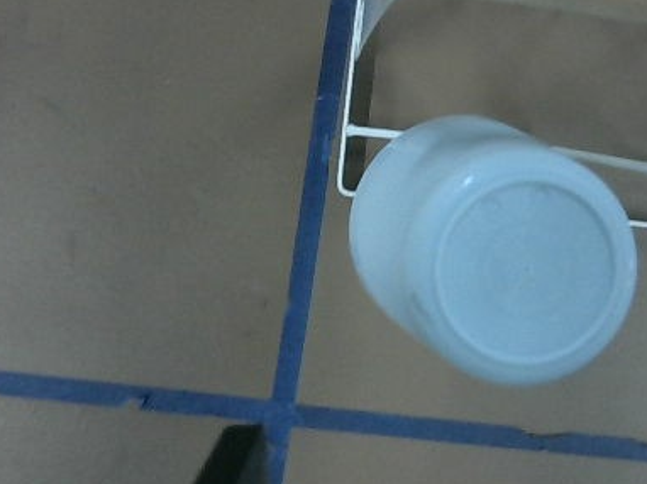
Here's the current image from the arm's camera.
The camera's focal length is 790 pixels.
### Along the gripper frame's vertical axis, how far is the pale grey-blue plastic tumbler at [497, 249] from where the gripper points in cm? A rough figure will do.
About 3 centimetres up.

### How far does the camera sit from the pale grey-blue plastic tumbler at [497, 249] in cm? A rough figure will do.
Close to 19 centimetres.

